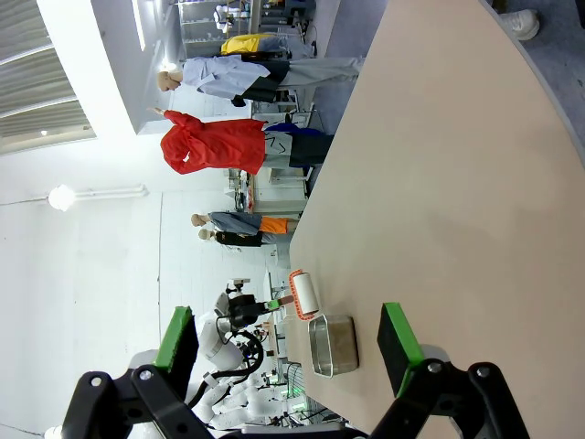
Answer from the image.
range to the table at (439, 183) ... 33 cm.
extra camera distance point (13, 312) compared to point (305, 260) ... 338 cm.
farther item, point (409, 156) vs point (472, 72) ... Point (409, 156).
